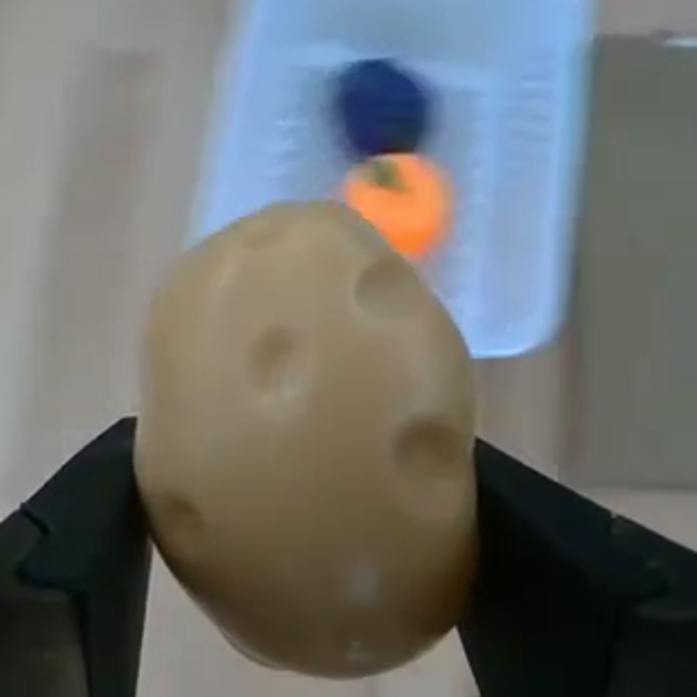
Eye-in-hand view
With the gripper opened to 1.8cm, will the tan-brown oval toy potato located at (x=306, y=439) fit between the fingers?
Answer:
no
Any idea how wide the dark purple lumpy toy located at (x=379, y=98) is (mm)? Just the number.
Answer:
47
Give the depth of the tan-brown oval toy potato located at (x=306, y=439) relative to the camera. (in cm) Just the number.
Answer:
8
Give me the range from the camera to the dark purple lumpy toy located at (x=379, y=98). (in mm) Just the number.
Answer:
356
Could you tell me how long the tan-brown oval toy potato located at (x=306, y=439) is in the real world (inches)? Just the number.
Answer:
2
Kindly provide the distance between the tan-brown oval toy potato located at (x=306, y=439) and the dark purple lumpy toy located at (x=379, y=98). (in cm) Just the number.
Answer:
31
